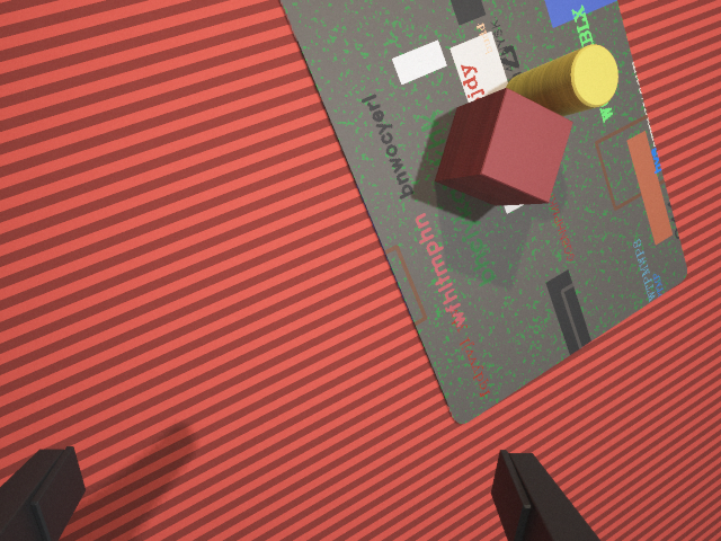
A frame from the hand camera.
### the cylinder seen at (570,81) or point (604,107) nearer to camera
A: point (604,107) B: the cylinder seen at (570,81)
B

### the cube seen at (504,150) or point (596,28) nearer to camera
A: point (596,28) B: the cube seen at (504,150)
B

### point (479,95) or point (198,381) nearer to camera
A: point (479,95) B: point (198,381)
B

